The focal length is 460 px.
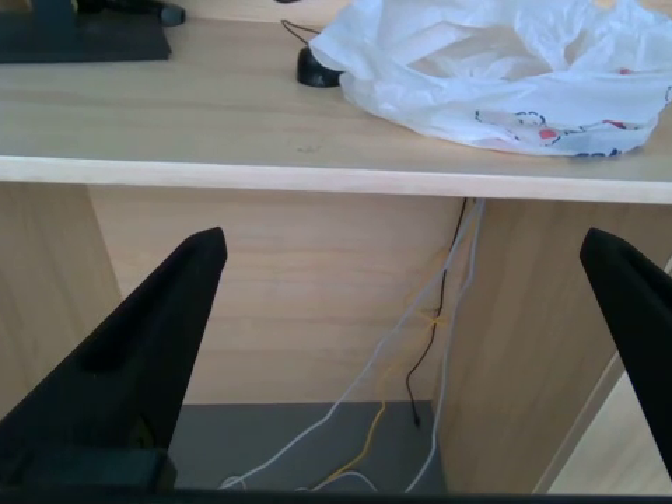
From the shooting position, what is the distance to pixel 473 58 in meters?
0.46

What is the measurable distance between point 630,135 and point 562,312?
0.28m

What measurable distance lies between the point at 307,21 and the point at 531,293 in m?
0.51

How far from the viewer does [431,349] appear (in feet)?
3.56

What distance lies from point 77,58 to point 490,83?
1.379 ft

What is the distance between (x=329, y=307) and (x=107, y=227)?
47.2cm

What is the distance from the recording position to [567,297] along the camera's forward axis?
0.55 meters

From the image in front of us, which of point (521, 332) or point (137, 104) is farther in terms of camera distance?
point (521, 332)

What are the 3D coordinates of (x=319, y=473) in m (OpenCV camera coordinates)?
(-0.038, 0.534, 1.078)

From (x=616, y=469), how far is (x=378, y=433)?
647mm

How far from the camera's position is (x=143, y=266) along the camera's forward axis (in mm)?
950

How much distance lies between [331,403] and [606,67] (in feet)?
3.30

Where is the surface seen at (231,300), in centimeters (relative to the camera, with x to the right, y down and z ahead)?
(-22.6, 10.6, 100.8)

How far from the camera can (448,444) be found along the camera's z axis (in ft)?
3.39

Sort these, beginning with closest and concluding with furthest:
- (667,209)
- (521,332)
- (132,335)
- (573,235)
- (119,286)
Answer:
1. (132,335)
2. (667,209)
3. (573,235)
4. (521,332)
5. (119,286)

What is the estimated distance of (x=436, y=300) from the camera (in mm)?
996

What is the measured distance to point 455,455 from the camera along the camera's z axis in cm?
98.8

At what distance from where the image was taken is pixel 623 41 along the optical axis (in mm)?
400

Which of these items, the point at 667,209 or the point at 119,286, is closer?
the point at 667,209

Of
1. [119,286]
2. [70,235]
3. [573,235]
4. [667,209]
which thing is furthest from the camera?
[119,286]

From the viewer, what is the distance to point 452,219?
2.845ft

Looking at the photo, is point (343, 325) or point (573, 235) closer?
point (573, 235)

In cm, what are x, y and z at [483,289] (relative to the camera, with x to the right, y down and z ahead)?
(27.6, 6.9, 82.2)
